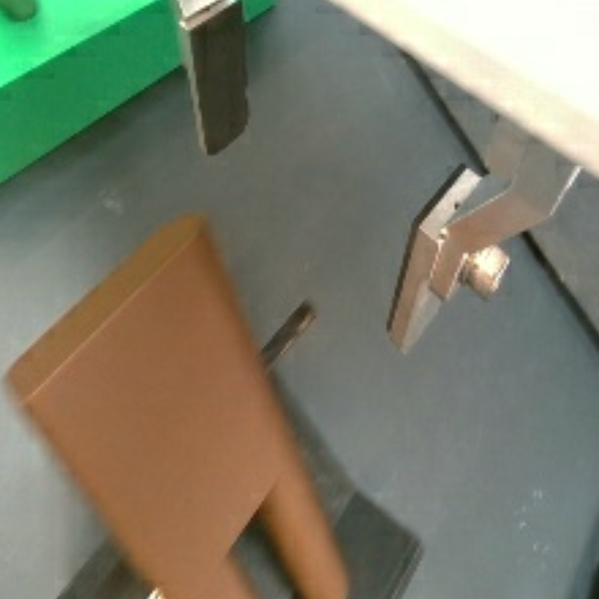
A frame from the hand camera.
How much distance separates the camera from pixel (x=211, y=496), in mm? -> The depth is 136 millimeters.
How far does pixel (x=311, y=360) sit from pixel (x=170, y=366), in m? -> They're about 0.134 meters apart.
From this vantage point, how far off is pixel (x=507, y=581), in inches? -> Approximately 10.1 inches.
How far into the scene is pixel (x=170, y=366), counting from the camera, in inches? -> About 4.7 inches from the camera.
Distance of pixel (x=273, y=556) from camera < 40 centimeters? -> yes
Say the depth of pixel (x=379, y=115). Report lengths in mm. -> 310 millimeters or so.
